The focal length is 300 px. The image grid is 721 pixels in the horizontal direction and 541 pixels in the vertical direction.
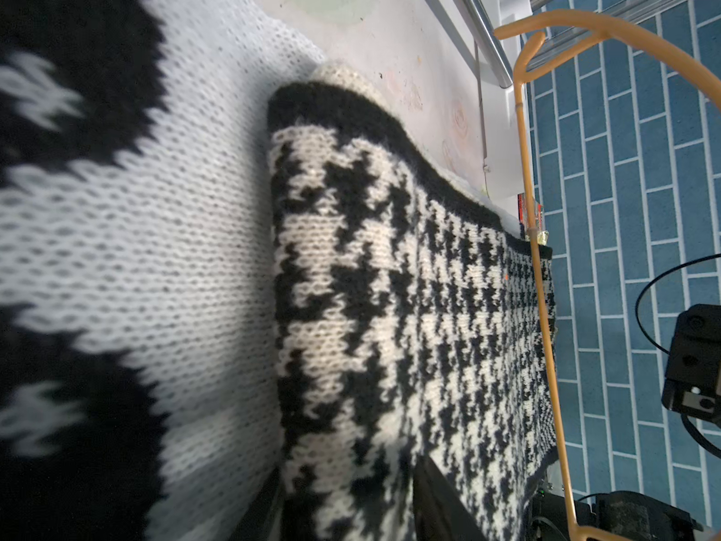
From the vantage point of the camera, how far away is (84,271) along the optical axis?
53 mm

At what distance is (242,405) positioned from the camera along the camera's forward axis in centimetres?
7.6

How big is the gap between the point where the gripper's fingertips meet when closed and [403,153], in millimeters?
93

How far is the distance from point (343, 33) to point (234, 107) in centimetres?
12.5

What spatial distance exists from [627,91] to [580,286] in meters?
0.36

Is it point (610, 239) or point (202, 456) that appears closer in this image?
point (202, 456)

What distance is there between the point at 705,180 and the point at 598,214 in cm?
14.7

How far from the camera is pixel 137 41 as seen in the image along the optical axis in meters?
0.06

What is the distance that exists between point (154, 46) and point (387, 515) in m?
0.12

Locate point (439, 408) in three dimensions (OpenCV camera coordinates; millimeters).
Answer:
(33, 56, 127)

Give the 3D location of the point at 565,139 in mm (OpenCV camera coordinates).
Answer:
(438, -259, 672)

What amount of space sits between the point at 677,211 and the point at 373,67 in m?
0.67

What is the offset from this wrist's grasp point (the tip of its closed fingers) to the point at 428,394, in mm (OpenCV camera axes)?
(29, -8, 29)

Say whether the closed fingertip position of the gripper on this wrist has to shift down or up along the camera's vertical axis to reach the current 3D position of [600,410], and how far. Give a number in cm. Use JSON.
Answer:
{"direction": "down", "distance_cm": 21.1}

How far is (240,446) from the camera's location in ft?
0.24

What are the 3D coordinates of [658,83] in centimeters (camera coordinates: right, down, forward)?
(54.6, -32.0, 58.8)

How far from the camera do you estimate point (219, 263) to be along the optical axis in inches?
2.91

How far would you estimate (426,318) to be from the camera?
0.13m

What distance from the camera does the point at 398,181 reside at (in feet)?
0.31

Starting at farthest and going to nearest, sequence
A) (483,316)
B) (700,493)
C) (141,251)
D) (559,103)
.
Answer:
(559,103) > (700,493) > (483,316) > (141,251)

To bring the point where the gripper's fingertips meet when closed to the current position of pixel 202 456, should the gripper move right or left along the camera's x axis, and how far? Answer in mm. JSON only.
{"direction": "left", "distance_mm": 35}

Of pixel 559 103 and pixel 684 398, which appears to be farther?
pixel 559 103

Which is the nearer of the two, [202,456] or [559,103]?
[202,456]

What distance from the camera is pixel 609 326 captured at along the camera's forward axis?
1.990 feet

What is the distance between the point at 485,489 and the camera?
0.520 feet

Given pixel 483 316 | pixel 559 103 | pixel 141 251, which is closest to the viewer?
pixel 141 251

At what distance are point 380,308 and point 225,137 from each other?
57 millimetres
